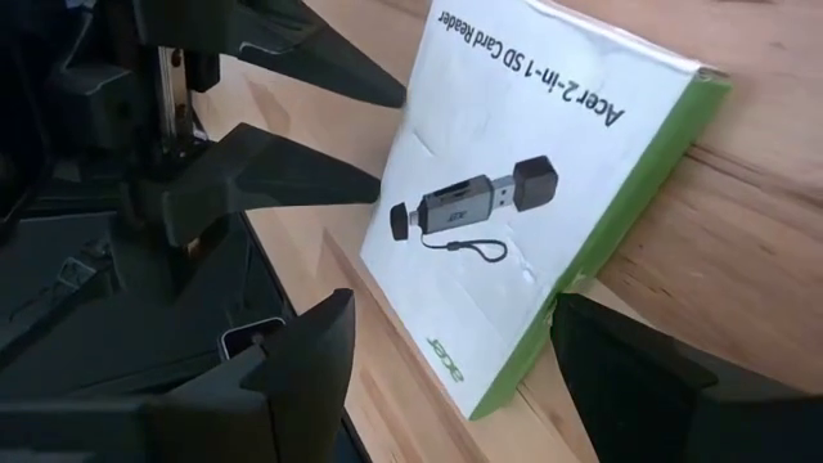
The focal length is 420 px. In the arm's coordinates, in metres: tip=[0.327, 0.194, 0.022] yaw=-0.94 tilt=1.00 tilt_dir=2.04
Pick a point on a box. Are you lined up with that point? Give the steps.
Box: at (572, 167)
Spot straight below the gripper: (500, 293)
Offset right in the picture ≈ 0.017 m
Offset up in the picture ≈ 0.036 m
Picture right, in the arm's axes = (cos(yaw), sin(yaw)) = (cos(-0.94), sin(-0.94)) = (0.590, -0.808)
Picture up, in the arm's axes = (-sin(yaw), cos(yaw)) = (0.808, 0.590)
Move = offset right · picture right + offset up · picture up = 0.017 · (0.590, -0.808) + 0.036 · (0.808, 0.590) = (0.039, 0.008) m
Target = tip + move = (0.327, 0.194) + (0.039, 0.008) = (0.366, 0.202) m
Length of the move = √(0.039² + 0.008²) = 0.040 m
Lined up (within 0.02 m)? 0.040 ≥ 0.02, so no
